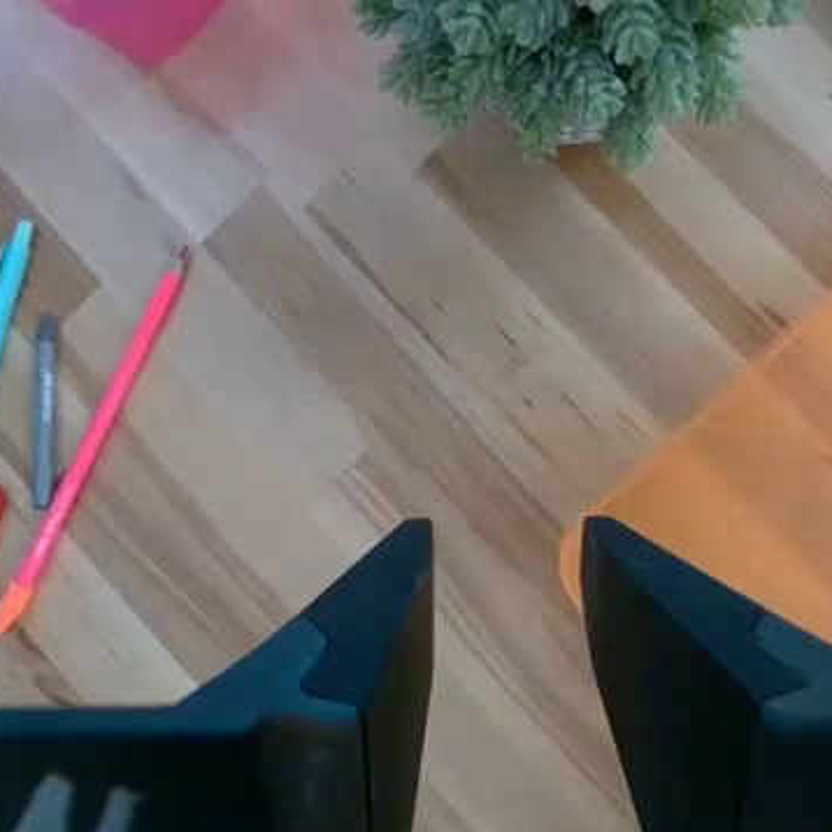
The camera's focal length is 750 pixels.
required lateral move for the orange bin at (802, 442)	right
forward gripper travel left to the orange bin at (802, 442)	18.9cm
